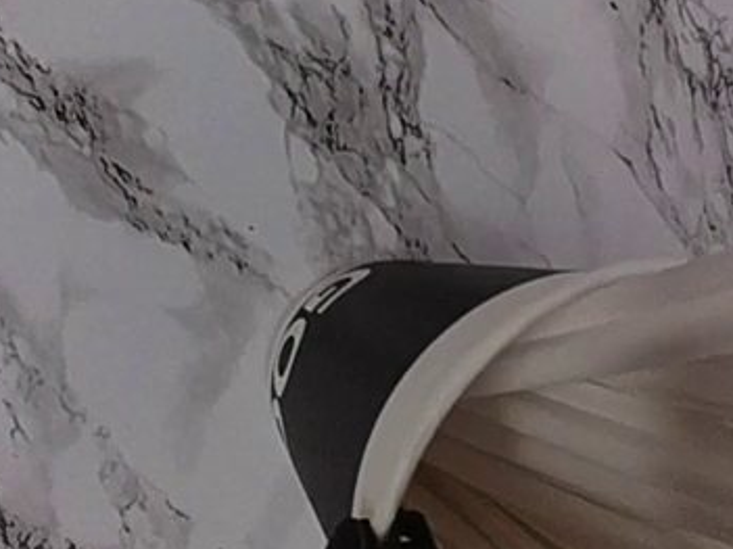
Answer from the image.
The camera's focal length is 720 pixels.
Taking the point at (237, 481) as the reference, the point at (723, 105) is farther away by 0.046 meters.
Straight-line distance, the point at (84, 328) to the point at (637, 21): 0.202 meters.
In the comparison between the point at (637, 21) and the point at (84, 328), the closer to the camera is the point at (84, 328).
The real-world distance between the point at (237, 481) and the point at (159, 318) is approximately 0.052 meters.
The z-distance from the camera to the point at (249, 94) is 0.186 meters.
The real-world distance between the point at (723, 105) and the point at (243, 234) is approximately 0.185 meters.
The range from the camera to the point at (243, 234) is 0.191 meters.
